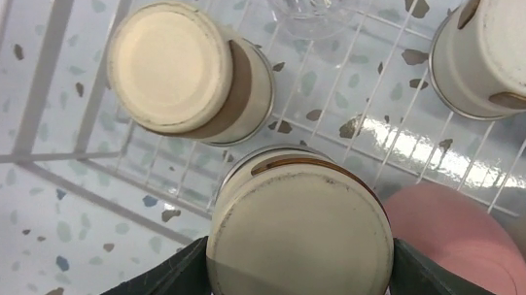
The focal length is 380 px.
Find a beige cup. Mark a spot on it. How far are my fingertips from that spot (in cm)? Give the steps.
Where the fingertips would meet: at (301, 248), depth: about 14.9 cm
Beige cup: at (300, 245), depth: about 12.6 cm
Ahead = object depth - fingertip depth = 12.6 - 14.9 = -2.3 cm
Right of the fingertips: about 0.0 cm
Down from the fingertips: about -0.4 cm
Straight-line distance = sqrt(ahead^2 + right^2 + down^2) = sqrt((-2.3)^2 + 0.0^2 + (-0.4)^2) = 2.3 cm
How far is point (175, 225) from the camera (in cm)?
34.1
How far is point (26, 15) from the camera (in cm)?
32.9
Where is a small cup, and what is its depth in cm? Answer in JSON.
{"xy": [191, 80], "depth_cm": 18.5}
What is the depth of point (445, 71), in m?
0.223
